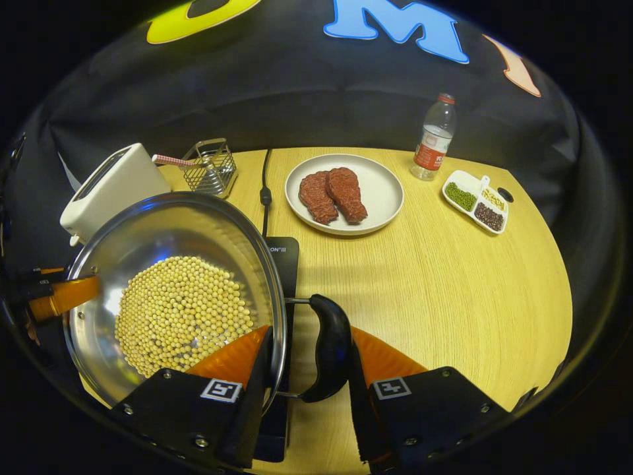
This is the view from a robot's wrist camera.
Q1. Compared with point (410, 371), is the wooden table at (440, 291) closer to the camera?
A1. nope

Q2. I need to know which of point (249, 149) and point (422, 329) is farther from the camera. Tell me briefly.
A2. Looks like point (249, 149).

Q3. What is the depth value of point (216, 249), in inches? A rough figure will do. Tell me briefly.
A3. 7 inches or so.

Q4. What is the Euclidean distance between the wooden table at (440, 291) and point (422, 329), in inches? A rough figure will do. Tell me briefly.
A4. Around 3 inches.

